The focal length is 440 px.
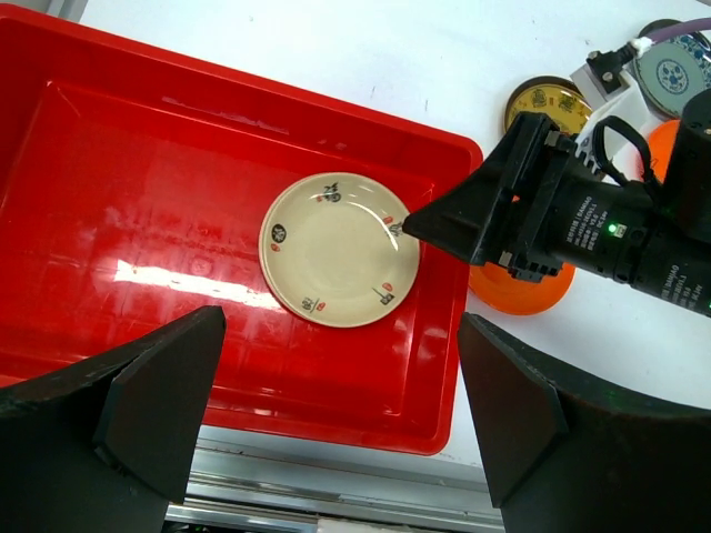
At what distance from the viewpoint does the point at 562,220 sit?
264 millimetres

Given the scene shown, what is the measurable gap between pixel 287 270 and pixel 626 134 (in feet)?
0.935

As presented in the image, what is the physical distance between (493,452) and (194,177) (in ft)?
1.272

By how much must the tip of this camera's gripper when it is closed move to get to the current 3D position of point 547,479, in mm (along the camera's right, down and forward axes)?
(41, 22, -70)

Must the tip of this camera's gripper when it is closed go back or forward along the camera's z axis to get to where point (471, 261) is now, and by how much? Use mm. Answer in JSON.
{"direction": "forward", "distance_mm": 128}

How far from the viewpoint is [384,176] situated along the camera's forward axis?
466 mm

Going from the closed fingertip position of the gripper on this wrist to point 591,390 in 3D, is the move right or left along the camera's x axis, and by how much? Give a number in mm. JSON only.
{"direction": "right", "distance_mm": 49}

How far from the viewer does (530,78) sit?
538mm

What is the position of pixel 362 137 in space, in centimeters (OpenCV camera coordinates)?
(0.7, -12.9, 42.0)

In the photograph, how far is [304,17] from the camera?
18.94 inches

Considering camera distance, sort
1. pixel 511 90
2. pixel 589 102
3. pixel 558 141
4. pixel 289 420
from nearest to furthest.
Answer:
pixel 558 141 → pixel 589 102 → pixel 289 420 → pixel 511 90

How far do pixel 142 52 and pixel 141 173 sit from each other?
0.105 metres

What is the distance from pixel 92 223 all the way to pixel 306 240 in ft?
0.633

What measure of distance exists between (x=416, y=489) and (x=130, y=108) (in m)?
0.463

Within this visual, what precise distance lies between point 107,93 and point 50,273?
17.8cm

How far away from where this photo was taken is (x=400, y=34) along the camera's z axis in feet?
1.658

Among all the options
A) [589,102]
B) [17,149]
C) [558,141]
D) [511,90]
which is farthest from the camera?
[511,90]

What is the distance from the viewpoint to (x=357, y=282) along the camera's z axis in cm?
42.8

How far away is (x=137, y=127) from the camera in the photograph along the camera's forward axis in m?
0.415

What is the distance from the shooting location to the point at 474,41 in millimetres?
528

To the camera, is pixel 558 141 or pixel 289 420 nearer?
pixel 558 141

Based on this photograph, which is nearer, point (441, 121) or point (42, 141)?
point (42, 141)

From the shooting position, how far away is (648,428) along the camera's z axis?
52 millimetres

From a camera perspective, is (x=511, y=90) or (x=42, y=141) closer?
(x=42, y=141)

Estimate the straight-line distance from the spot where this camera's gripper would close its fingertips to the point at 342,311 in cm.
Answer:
26.8

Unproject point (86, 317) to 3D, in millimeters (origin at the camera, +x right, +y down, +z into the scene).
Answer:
(-235, 40, 377)

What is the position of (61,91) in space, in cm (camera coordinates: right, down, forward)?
(-27.6, -16.8, 40.5)
